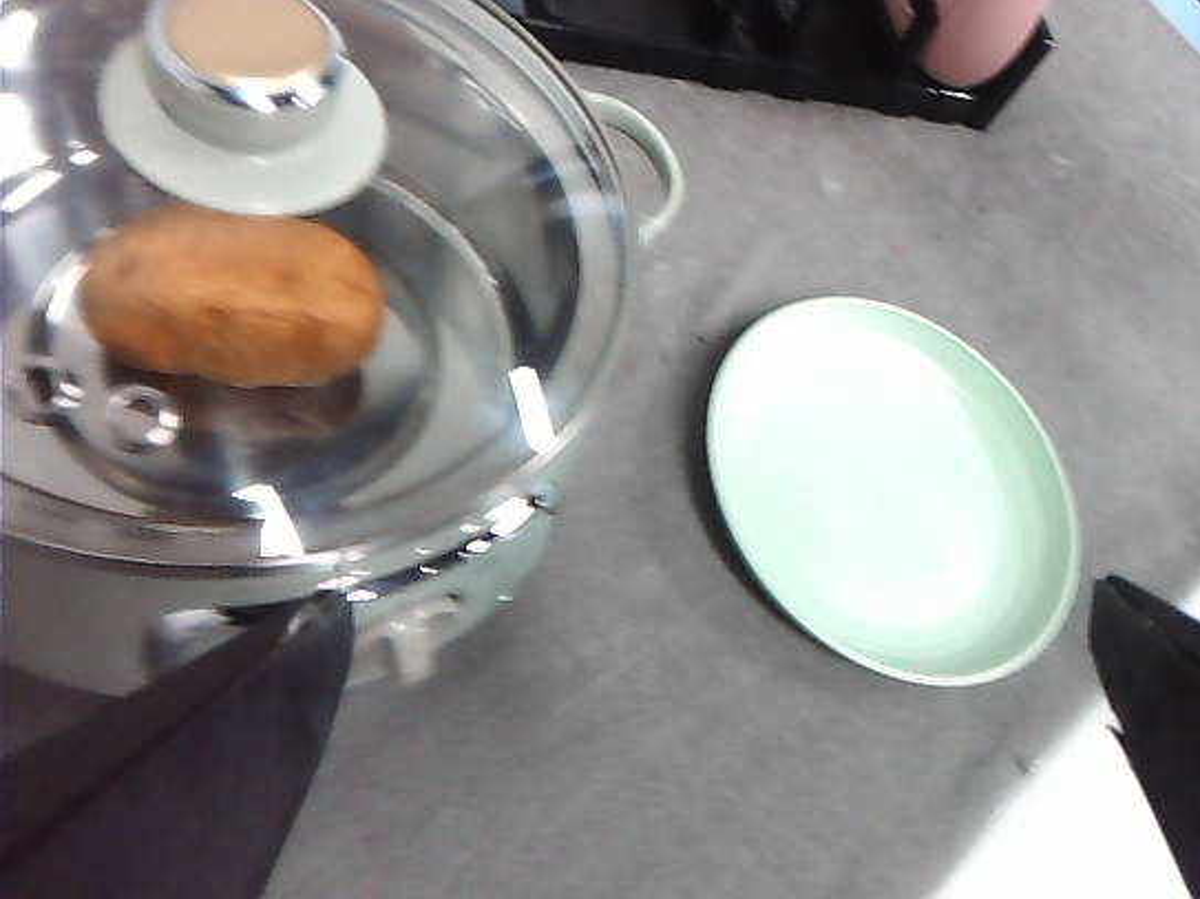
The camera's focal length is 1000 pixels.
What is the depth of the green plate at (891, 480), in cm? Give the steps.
Actual size ≈ 20.5 cm
Edges: (739, 338), (1046, 644)
Apparent size = √((1046 - 739)² + (644 - 338)²) = 433 px
Distance from the camera = focal length · actual size / apparent size = 1000 · 20.5 / 433 = 47.3 cm
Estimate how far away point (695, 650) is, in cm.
42.9
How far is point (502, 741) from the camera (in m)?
0.380
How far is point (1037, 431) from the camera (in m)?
0.547
